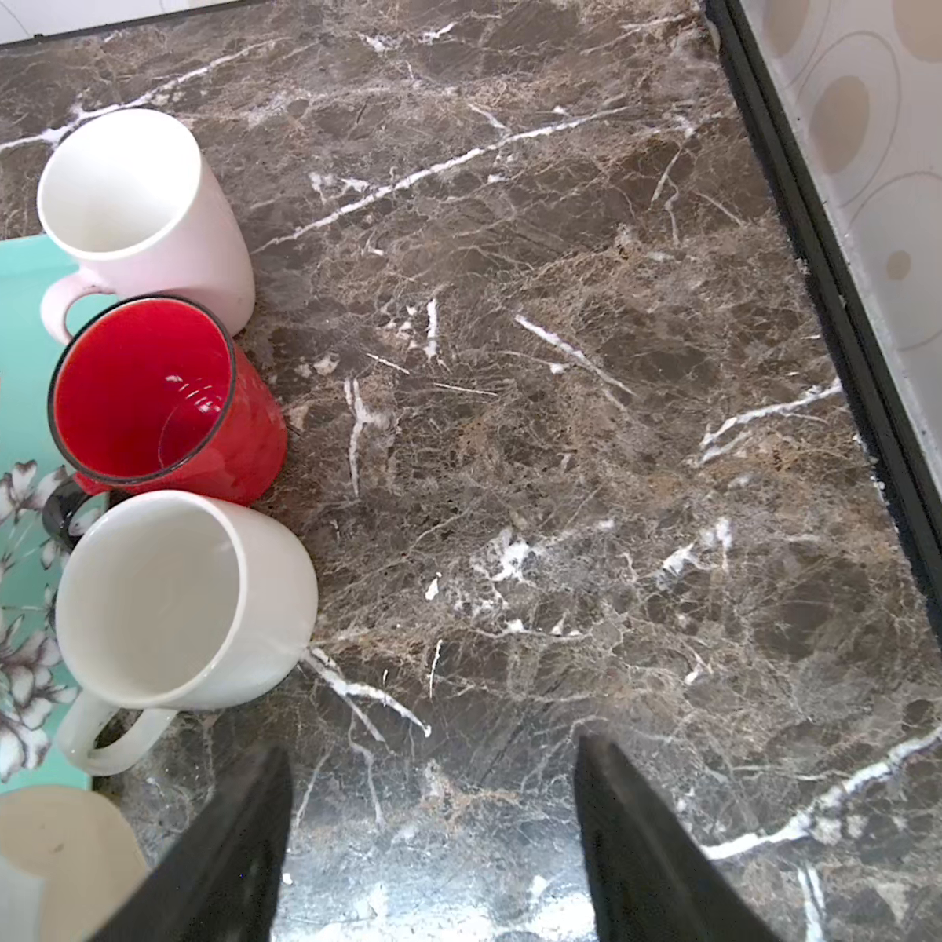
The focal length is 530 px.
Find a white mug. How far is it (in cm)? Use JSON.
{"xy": [133, 207], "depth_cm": 28.9}
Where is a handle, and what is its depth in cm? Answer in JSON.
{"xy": [81, 282], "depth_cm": 25.7}
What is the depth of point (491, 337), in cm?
33.1
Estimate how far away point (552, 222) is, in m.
0.351
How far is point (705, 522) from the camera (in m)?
0.292
